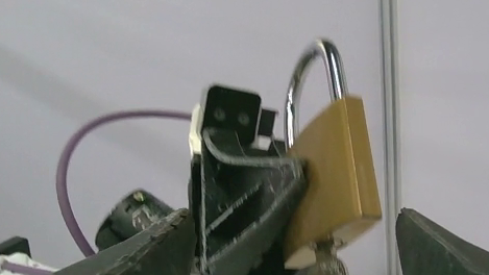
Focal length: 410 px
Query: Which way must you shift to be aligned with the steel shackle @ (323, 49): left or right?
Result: Right
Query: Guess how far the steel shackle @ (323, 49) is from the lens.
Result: Roughly 0.181 m
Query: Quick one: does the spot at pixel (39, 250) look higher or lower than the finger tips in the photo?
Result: Lower
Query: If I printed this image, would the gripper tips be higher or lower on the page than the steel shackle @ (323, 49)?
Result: Lower
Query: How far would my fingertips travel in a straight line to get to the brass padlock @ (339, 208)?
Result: Roughly 0.017 m
